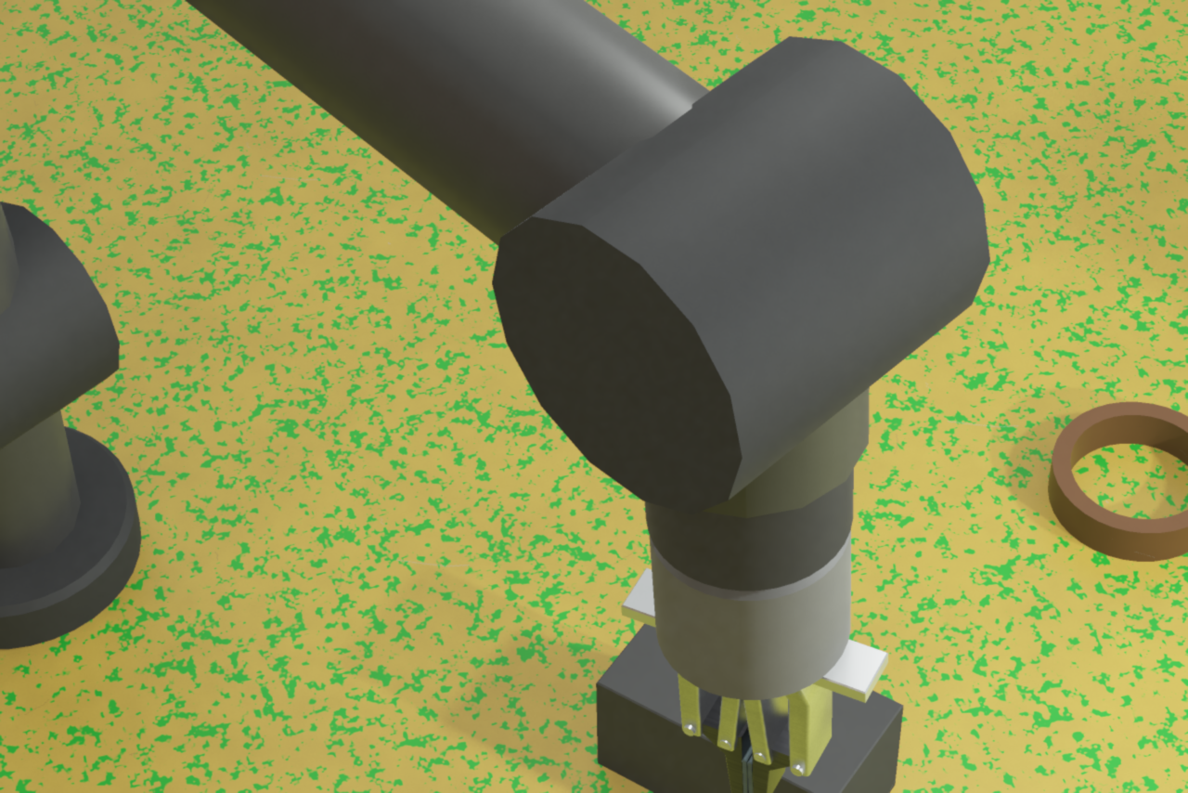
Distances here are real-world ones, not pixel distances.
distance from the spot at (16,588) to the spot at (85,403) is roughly 0.17m
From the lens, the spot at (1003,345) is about 1.70m away.
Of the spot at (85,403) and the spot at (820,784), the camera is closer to the spot at (820,784).
